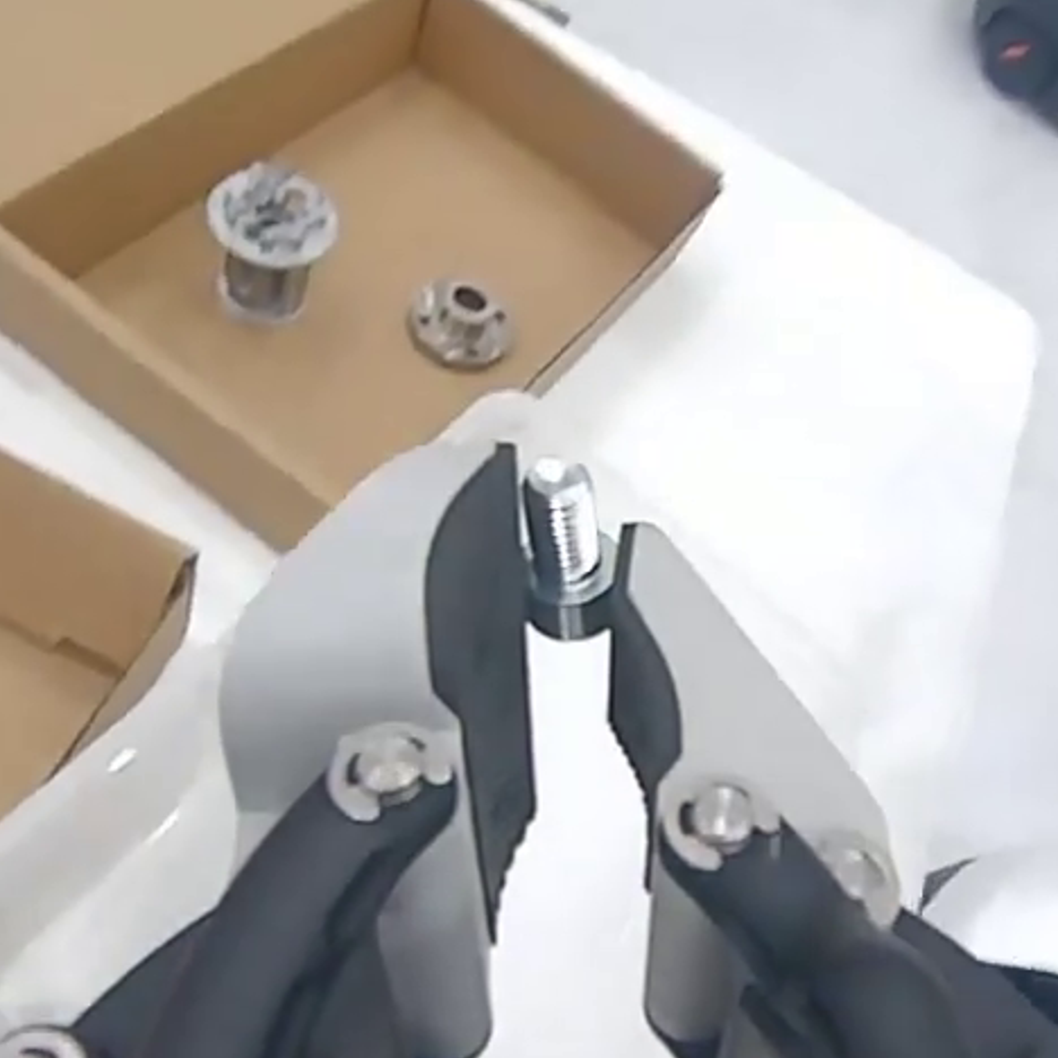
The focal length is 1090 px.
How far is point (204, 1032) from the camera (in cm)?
7.6
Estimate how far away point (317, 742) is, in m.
0.10
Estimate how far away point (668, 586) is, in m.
0.12
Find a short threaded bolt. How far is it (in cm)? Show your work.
Pixel: (554, 505)
Edges: (561, 463), (574, 641)
Size in pixels = √((574 − 561)² + (641 − 463)²) = 178 px
True size ≈ 2.2 cm
Distance = focal length × true size / size in pixels = 1090 × 2.2 / 178 = 13.5 cm
